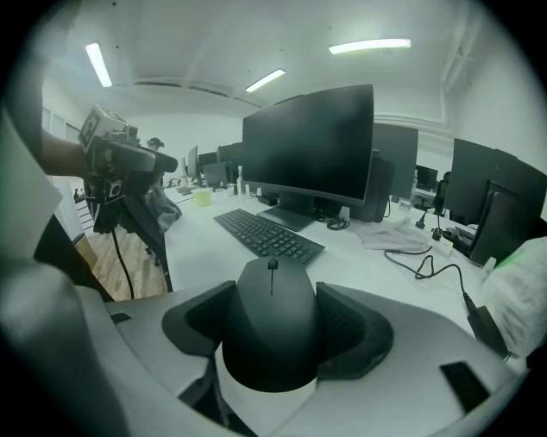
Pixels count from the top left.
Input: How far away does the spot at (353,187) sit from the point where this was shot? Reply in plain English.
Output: Seen from the camera, the spot at (353,187) lies at a depth of 29.9 cm.
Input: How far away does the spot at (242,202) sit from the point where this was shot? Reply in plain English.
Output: Seen from the camera, the spot at (242,202) lies at a depth of 74.8 cm.
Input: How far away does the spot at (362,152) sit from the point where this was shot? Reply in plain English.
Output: Seen from the camera, the spot at (362,152) lies at a depth of 26.1 cm.
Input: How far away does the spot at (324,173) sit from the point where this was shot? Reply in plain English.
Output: Seen from the camera, the spot at (324,173) lies at a depth of 34.4 cm.
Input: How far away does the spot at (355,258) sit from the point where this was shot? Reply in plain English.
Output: Seen from the camera, the spot at (355,258) lies at a depth of 29.0 cm.
